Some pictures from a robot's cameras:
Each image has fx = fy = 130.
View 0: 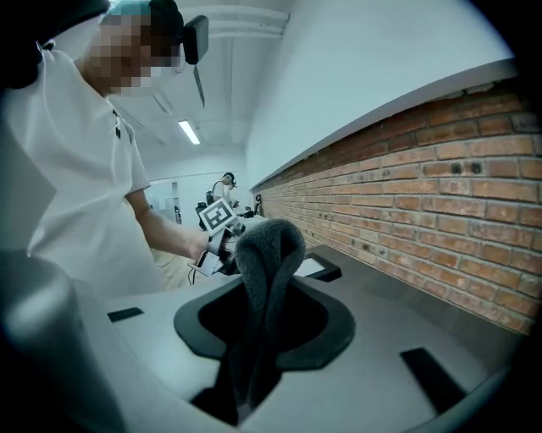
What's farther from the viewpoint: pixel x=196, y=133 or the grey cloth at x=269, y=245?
Pixel x=196, y=133 sits farther back.
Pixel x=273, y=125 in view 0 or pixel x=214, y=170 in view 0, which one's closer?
Pixel x=273, y=125 in view 0 is in front.
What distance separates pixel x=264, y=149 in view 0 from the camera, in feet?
Around 5.9 feet.
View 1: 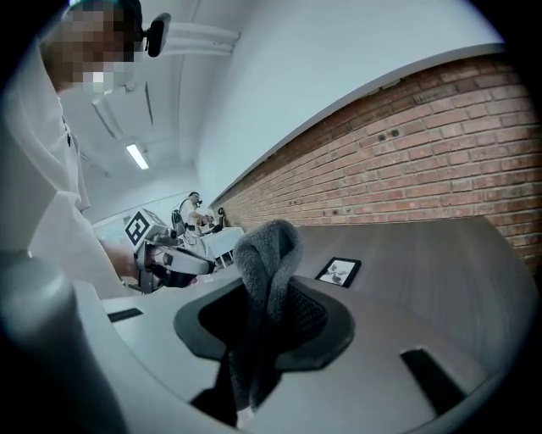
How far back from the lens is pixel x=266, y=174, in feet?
It's about 4.3 feet away.
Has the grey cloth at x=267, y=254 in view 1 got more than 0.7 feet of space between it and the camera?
no
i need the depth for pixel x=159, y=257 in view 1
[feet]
Pixel x=159, y=257 in view 1 sits about 0.6 feet away.
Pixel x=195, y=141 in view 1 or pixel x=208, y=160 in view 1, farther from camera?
Pixel x=195, y=141 in view 1 is deeper.
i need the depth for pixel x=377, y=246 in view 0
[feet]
The camera is 1.7 feet from pixel x=377, y=246 in view 0.
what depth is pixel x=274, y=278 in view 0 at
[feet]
Its depth is about 0.3 feet.
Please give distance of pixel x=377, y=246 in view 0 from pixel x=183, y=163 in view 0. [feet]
About 16.3 feet.
